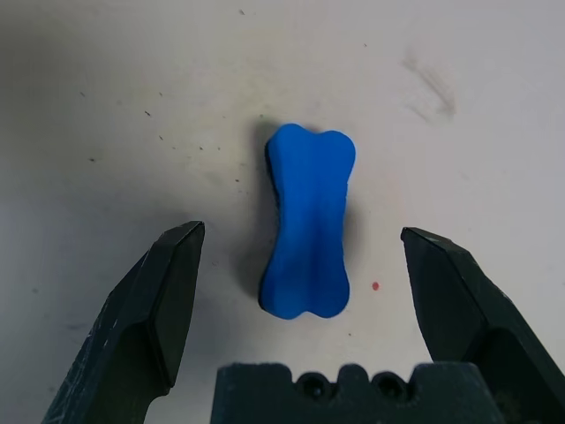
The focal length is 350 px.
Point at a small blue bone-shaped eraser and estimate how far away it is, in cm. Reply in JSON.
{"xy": [310, 232], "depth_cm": 12.5}
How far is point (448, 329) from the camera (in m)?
0.091
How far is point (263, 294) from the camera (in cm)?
12.2
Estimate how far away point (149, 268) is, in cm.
8.8
